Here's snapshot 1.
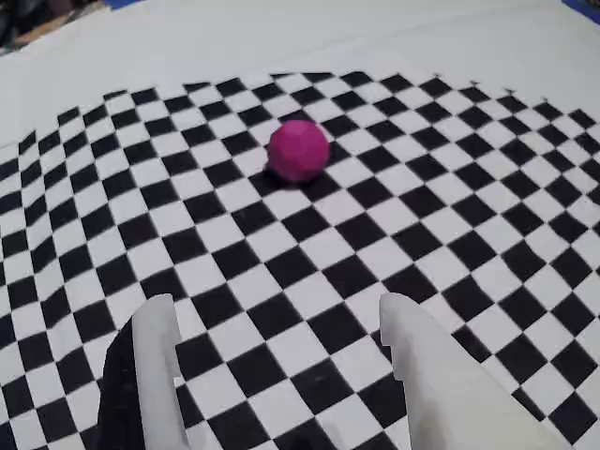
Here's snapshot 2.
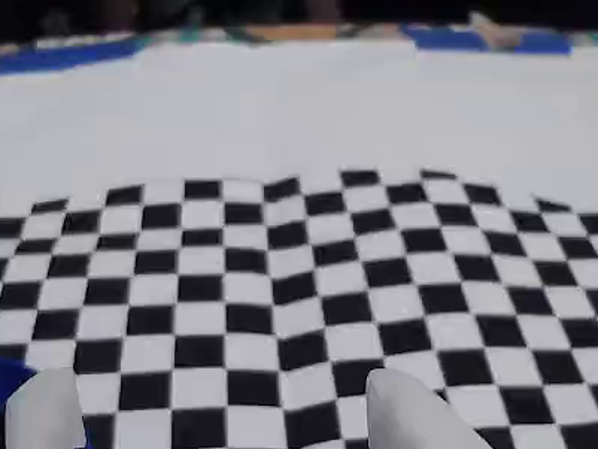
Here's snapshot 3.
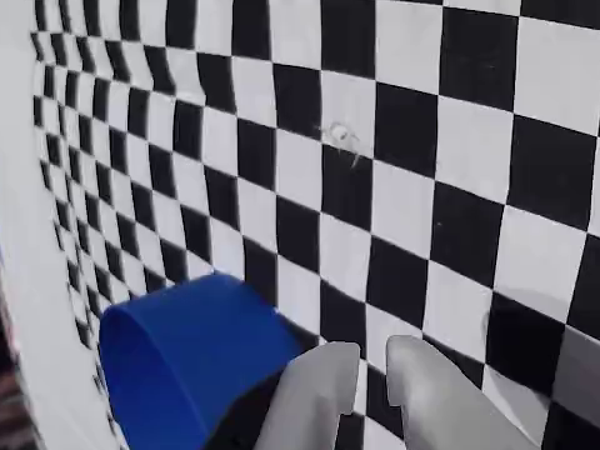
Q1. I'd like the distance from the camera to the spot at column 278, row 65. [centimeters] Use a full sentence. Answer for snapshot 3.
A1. The spot at column 278, row 65 is at a depth of 18.8 centimetres.

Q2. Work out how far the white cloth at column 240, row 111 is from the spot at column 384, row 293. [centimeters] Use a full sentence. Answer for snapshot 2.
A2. Going straight from the white cloth at column 240, row 111 to the spot at column 384, row 293 covers 19.5 centimetres.

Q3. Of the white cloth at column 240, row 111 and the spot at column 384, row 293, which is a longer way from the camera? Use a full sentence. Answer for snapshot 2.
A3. Measured from the camera, the farther of the white cloth at column 240, row 111 and the spot at column 384, row 293 is the white cloth at column 240, row 111.

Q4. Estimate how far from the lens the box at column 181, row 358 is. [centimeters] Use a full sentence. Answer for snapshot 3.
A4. Seen from the camera, the box at column 181, row 358 lies at a depth of 19.6 centimetres.

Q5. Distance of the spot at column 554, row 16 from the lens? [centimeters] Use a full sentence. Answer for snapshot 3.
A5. The range from the camera to the spot at column 554, row 16 is 11.8 centimetres.

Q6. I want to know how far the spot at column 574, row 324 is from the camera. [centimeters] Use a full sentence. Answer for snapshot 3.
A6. From the lens, the spot at column 574, row 324 is about 13.2 centimetres away.

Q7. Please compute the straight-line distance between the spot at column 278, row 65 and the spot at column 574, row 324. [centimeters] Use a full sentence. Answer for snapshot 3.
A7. Between the spot at column 278, row 65 and the spot at column 574, row 324, the distance is 10.7 centimetres.

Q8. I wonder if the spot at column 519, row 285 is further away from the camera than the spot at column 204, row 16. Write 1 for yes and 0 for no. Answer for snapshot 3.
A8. 0

